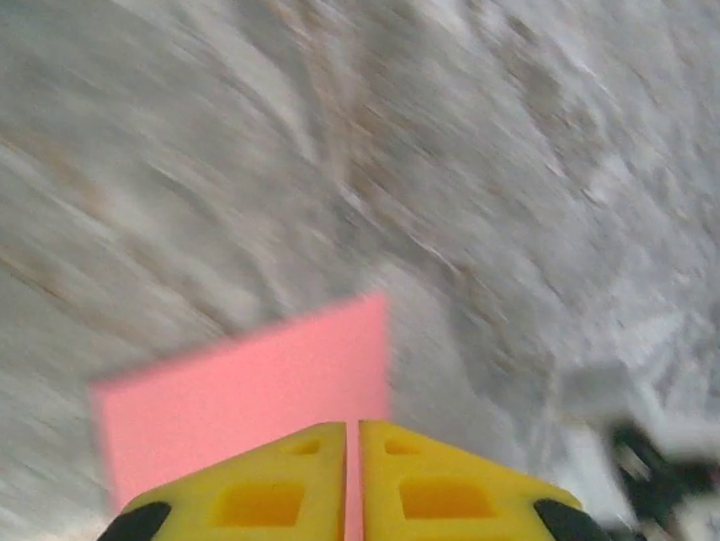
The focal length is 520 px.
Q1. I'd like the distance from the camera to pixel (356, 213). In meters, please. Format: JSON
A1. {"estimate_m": 0.168}

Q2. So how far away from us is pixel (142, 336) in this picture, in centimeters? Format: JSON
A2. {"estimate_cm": 12.6}

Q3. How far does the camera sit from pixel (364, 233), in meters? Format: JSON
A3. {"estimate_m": 0.172}

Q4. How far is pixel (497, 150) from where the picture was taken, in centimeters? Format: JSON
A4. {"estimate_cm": 21.7}

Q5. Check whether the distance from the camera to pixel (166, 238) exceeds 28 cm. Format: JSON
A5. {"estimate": false}

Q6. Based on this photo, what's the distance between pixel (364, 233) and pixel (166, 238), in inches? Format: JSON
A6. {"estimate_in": 2.7}

